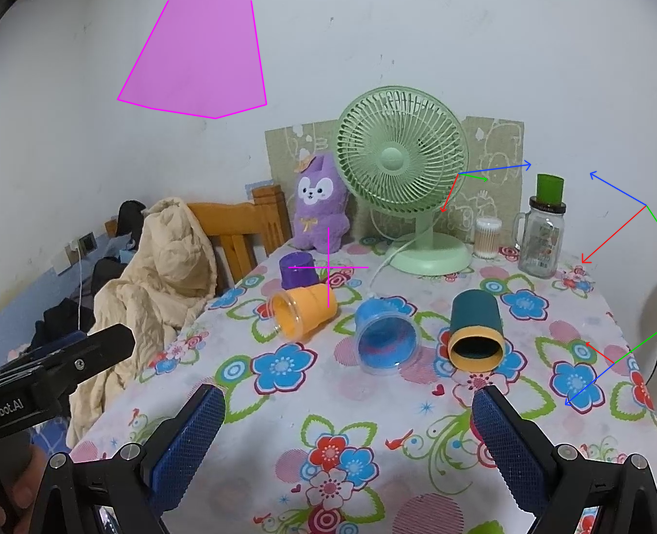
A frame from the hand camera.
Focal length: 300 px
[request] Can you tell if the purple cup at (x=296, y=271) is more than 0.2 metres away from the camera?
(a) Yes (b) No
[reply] (a) Yes
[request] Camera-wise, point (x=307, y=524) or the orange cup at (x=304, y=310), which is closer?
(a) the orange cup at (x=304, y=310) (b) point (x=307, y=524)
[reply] (b) point (x=307, y=524)
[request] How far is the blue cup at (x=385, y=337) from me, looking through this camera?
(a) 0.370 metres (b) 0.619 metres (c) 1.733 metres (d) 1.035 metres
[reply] (a) 0.370 metres
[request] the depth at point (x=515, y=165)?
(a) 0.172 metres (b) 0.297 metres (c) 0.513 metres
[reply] (c) 0.513 metres
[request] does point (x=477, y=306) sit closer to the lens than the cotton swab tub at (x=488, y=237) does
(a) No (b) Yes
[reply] (b) Yes
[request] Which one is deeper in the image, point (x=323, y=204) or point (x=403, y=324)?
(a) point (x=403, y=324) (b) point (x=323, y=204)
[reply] (b) point (x=323, y=204)
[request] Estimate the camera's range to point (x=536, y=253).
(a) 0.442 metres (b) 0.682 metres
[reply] (a) 0.442 metres
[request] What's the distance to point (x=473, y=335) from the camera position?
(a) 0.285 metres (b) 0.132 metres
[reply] (a) 0.285 metres
